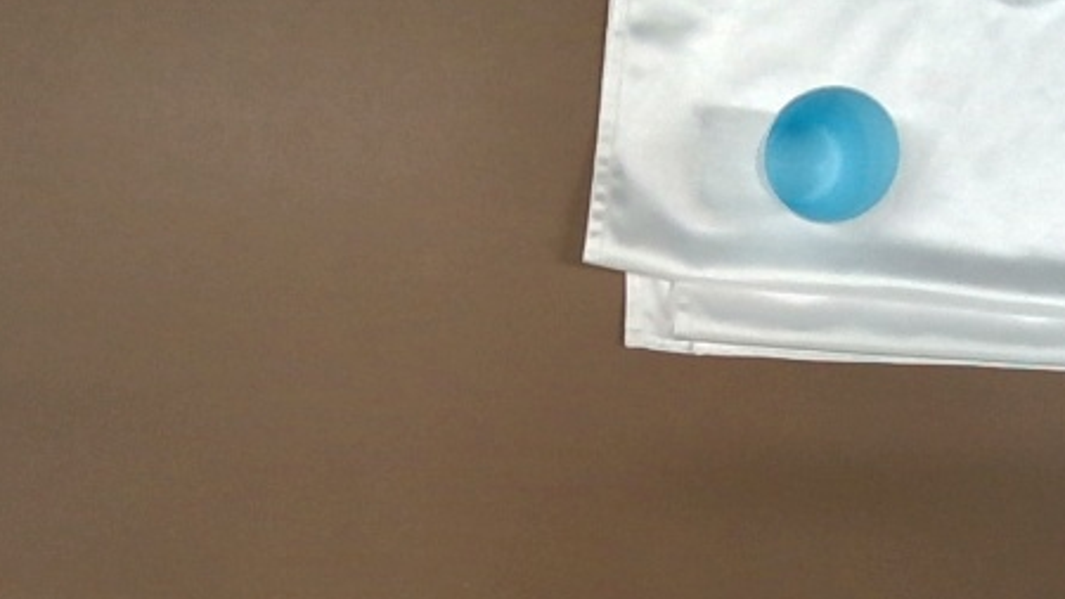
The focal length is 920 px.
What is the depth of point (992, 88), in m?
0.575
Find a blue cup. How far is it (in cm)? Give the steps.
Location: (848, 176)
Opposite edges: (765, 155), (898, 155)
Size in pixels = 898 − 765 = 133 px
Actual size ≈ 7.5 cm
Depth = focal length × actual size ÷ size in pixels = 920 × 7.5 ÷ 133 = 51.9 cm
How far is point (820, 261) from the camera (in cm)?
58.6
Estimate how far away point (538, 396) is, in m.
0.613
